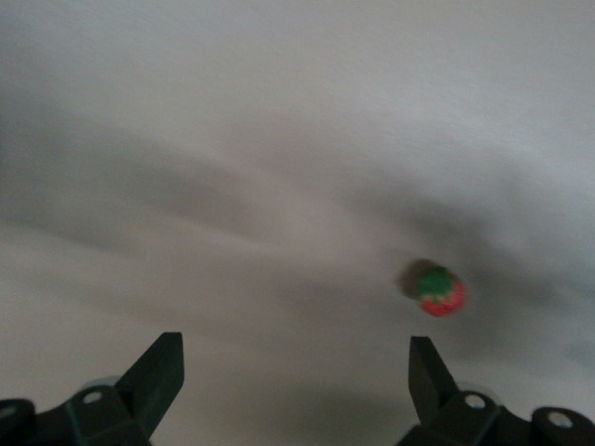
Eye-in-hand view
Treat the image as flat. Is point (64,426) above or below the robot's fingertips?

below

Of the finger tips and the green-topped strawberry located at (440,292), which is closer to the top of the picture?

the green-topped strawberry located at (440,292)

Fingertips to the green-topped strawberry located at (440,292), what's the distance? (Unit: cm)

11.7 cm

